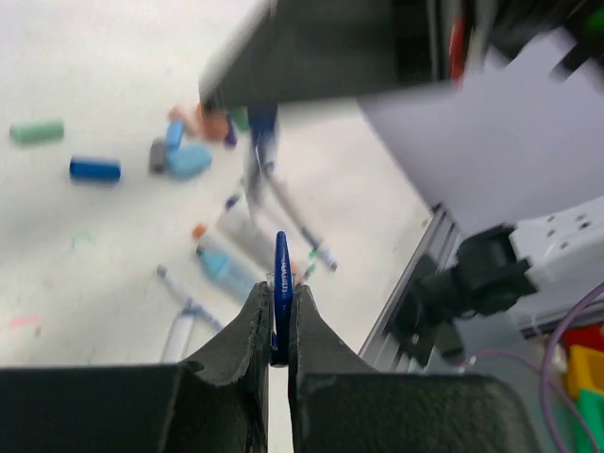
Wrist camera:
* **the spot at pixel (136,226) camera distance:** 28 cm
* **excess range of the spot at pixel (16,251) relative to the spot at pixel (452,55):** 8 cm
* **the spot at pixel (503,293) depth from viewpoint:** 40 cm
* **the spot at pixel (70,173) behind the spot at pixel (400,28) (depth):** 13 cm
